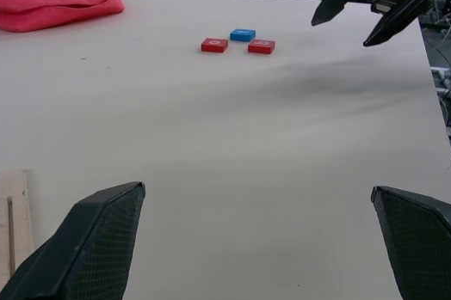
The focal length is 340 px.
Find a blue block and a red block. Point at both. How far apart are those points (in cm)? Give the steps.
Blue block: at (242, 35), depth ~ 48.0 cm
Red block: at (210, 45), depth ~ 43.6 cm
Offset in the image plane ~ 5.2 cm
Depth offset = 48.0 - 43.6 = 4.4 cm
Total distance = sqrt(offset in the image plane**2 + depth offset**2) = sqrt(5.2**2 + 4.4**2) = 6.8 cm
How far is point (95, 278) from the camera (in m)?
0.067
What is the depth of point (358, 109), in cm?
32.9
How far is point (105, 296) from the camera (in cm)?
7.2
